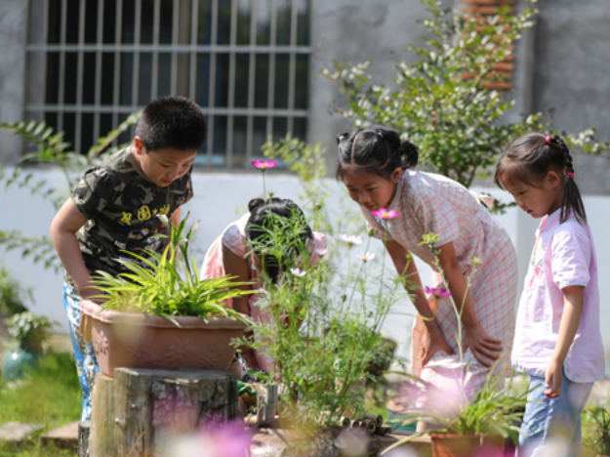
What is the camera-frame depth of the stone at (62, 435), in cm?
691.8
